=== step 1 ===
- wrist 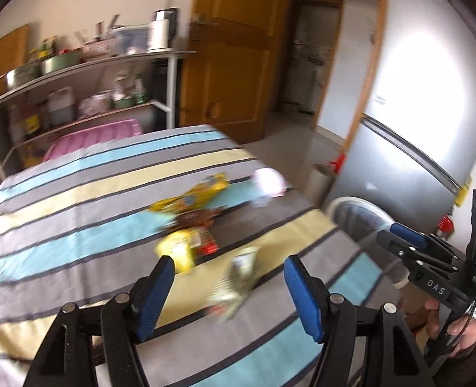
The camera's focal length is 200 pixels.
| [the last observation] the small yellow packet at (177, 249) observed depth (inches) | 7.2 |
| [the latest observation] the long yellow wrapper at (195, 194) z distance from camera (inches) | 9.6 |
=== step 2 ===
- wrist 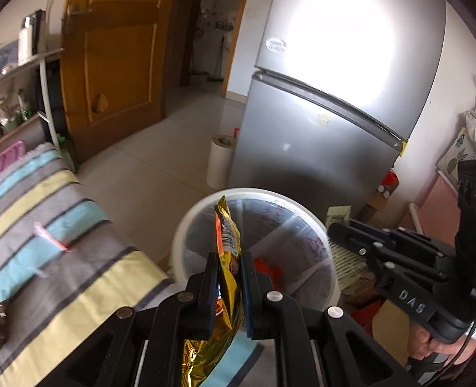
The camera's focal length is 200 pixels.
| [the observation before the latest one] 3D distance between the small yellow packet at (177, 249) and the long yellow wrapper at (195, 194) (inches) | 3.2 |
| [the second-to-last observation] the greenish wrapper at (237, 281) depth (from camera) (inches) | 6.9 |
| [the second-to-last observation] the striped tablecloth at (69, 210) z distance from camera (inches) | 8.2 |
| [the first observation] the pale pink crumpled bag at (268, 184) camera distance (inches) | 11.3 |
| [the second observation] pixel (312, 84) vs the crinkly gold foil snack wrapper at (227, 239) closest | crinkly gold foil snack wrapper at (227, 239) |
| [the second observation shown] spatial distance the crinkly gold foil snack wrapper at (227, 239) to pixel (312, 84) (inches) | 19.7 |
